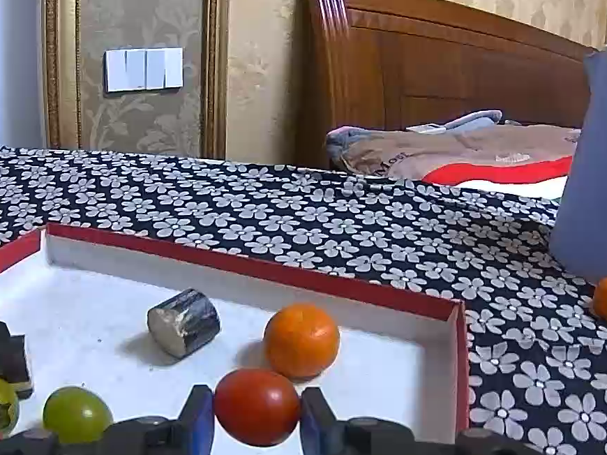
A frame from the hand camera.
### Would a camera move just long enough to touch the big orange at (299,337) be too short to touch the red tomato at (257,407)?
No.

### If someone wrongly assumed the big orange at (299,337) and the red tomato at (257,407) were equally far from the camera, would they overestimate or underestimate how big the big orange at (299,337) is compared with the red tomato at (257,407)?
Underestimate.

